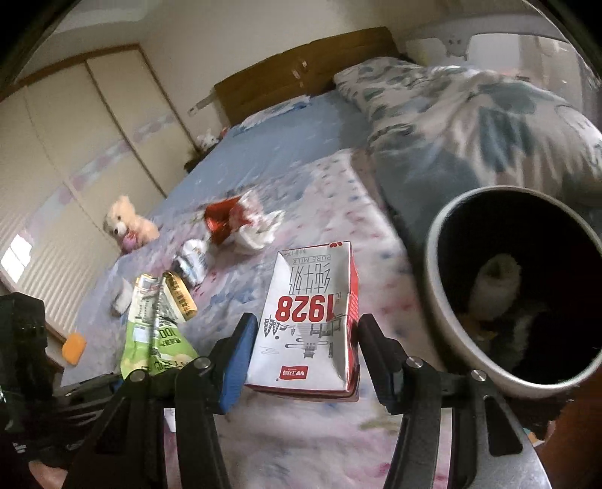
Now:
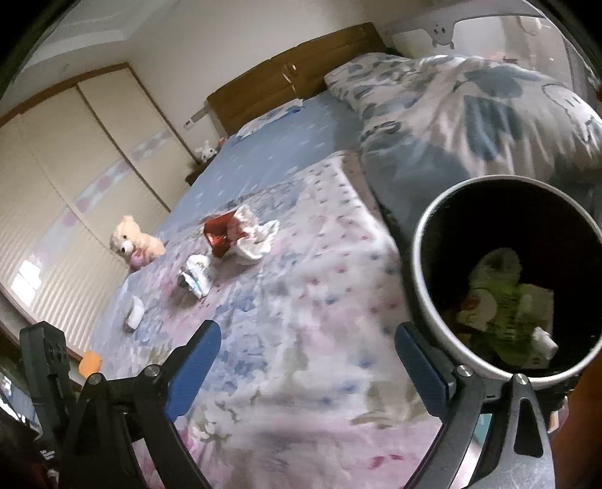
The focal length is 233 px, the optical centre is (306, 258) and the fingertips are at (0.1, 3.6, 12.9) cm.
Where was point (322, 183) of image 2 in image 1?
[330, 178]
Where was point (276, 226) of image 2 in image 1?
[280, 217]
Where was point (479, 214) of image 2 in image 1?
[489, 223]
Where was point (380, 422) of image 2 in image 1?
[392, 428]
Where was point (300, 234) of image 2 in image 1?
[306, 227]
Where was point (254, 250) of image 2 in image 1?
[257, 240]
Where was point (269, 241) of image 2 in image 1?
[273, 231]
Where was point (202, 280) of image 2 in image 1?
[197, 266]
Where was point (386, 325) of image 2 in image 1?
[399, 326]
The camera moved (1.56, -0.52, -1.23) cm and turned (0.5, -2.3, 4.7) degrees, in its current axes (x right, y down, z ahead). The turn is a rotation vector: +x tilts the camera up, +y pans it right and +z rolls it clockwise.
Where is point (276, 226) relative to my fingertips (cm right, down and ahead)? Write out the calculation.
Match in image 1: (280, 217)
Lens distortion: too large to triangulate
Depth ≈ 30.7 cm
Right of the camera = (x − centre x) × depth ÷ focal length = (276 − 306) × 30.7 ÷ 233 = -4.0 cm
Down from the camera = (y − centre y) × depth ÷ focal length = (226 − 258) × 30.7 ÷ 233 = -4.2 cm
From the fingertips = (right, down, depth) − fingertips = (-4.0, -4.2, 30.7) − (0.1, 3.6, 12.9) = (-4.1, -7.8, 17.8) cm
Between the fingers? no
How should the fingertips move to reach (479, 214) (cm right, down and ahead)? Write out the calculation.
Match in image 1: (489, 223)
Lens distortion: too large to triangulate
Depth ≈ 19.3 cm
Right of the camera ≈ 18.4 cm
Down from the camera ≈ -4.6 cm
From the fingertips = (right, down, depth) − fingertips = (18.4, -4.6, 19.3) − (0.1, 3.6, 12.9) = (18.3, -8.2, 6.4) cm
Between the fingers? no
